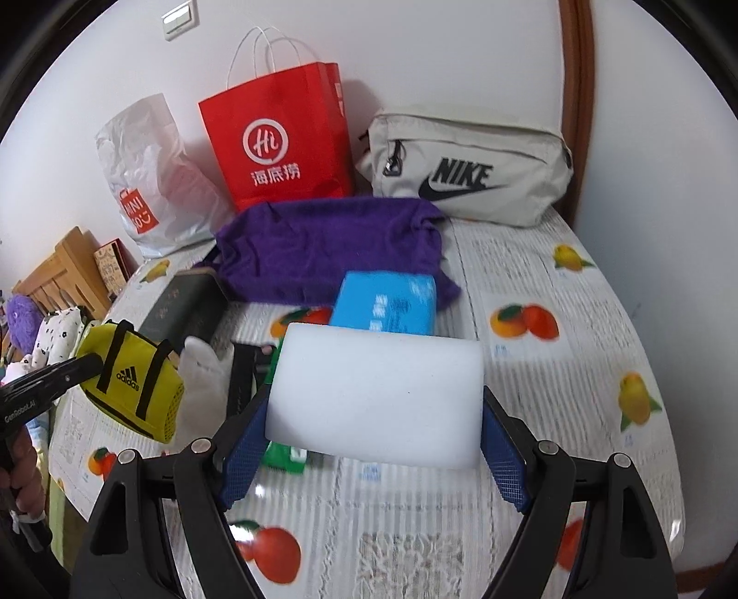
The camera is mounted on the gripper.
depth from camera for the point at (258,331)
[m] -> 0.315 m
Please give distance of the point at (195,238) from the point at (389,495). [m] -> 0.540 m
Is the point at (362,546) more than 0.07 m from where the picture was taken? -> Yes
